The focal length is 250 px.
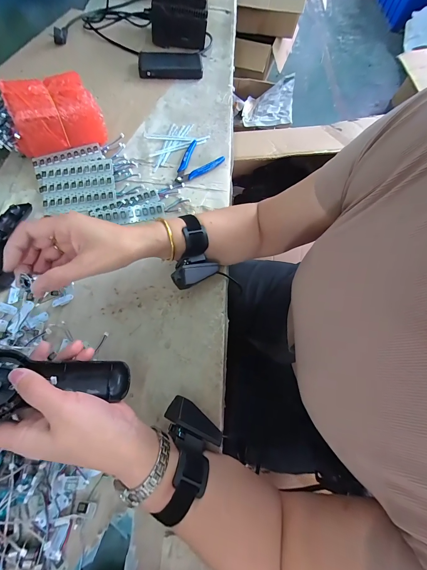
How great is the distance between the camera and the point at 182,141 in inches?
19.99

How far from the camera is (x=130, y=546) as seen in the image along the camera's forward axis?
0.300 m

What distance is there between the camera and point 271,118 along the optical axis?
3.637 feet

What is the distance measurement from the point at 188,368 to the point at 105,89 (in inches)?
25.60

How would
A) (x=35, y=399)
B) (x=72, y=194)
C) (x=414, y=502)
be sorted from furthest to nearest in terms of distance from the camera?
1. (x=72, y=194)
2. (x=35, y=399)
3. (x=414, y=502)

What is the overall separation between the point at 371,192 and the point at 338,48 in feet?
8.405

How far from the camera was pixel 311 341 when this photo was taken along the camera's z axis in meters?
0.327

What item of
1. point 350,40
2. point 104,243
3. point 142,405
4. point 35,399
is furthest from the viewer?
point 350,40

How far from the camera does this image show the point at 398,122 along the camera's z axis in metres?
0.217

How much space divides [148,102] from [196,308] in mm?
494

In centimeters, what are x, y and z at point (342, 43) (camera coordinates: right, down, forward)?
(103.6, -196.2, 192.1)

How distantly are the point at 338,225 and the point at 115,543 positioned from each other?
420 millimetres

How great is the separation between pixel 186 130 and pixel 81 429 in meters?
0.552

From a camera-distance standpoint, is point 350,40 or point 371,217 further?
point 350,40

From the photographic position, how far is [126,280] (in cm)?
39.9

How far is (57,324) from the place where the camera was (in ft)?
1.181

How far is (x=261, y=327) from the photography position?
487mm

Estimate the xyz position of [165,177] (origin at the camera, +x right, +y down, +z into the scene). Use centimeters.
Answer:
(-9.7, -21.6, 47.4)

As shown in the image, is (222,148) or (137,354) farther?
(222,148)

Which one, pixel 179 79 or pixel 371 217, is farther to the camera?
pixel 179 79

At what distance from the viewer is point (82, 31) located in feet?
1.947

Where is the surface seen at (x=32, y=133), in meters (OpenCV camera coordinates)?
(-0.319, -0.267, 0.395)

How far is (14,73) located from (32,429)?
803 millimetres
